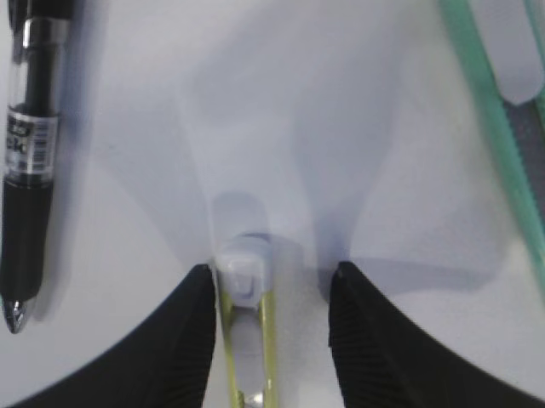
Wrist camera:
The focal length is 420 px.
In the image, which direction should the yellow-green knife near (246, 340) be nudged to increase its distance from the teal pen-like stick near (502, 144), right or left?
Left.
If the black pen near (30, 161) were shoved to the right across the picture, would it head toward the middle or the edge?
The middle.
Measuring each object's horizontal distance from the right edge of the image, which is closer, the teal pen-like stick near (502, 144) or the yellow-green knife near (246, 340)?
The teal pen-like stick.
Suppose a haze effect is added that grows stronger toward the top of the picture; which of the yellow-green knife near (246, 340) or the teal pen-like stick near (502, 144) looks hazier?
The teal pen-like stick.
